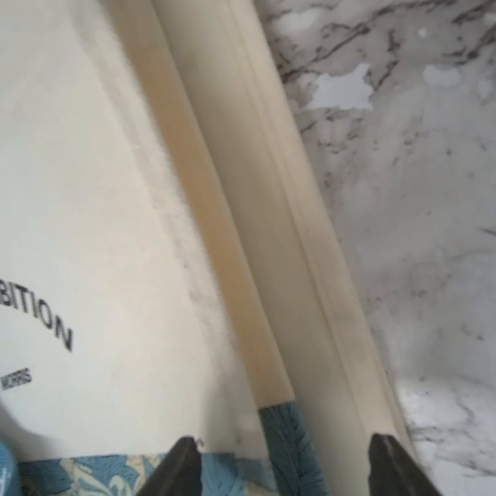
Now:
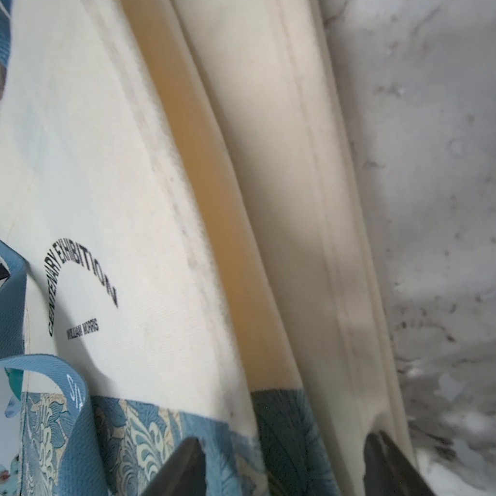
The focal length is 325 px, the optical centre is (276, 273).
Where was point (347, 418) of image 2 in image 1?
moved
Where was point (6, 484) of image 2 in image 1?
out of view
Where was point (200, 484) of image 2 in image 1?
on the gripper
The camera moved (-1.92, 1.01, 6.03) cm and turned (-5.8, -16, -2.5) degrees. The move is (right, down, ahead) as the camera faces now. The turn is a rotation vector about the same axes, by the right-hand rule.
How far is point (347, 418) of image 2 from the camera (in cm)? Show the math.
Match in image 1: it moved, so can't triangulate
Depth ≈ 9.2 cm
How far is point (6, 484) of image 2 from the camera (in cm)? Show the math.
Match in image 1: out of view, so can't triangulate
Depth ≈ 62.8 cm
